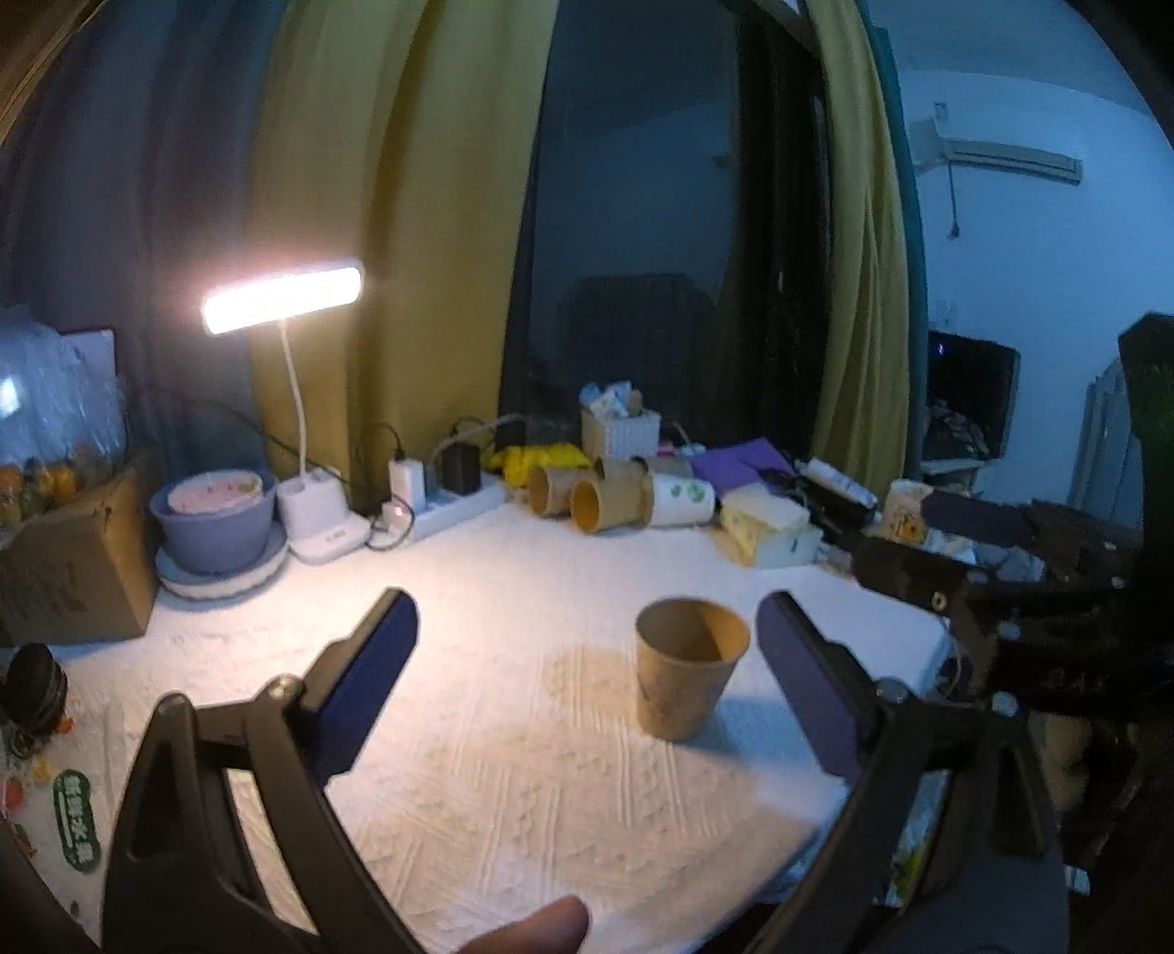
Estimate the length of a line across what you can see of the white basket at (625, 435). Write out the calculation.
Physical size ≈ 11.9 cm
Opposite edges: (581, 433), (659, 434)
Apparent size = √((659 − 581)² + (434 − 433)²) = 78 px
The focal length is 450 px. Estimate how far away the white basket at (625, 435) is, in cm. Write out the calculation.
Depth = focal length × physical size ÷ apparent size = 450 × 11.9 ÷ 78 = 68.7 cm
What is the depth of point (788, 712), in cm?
27.9
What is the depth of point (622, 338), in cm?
86.0
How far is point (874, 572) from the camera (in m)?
0.128
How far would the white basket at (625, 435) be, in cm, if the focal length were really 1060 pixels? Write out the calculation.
Depth = focal length × physical size ÷ apparent size = 1060 × 11.9 ÷ 78 = 161.7 cm
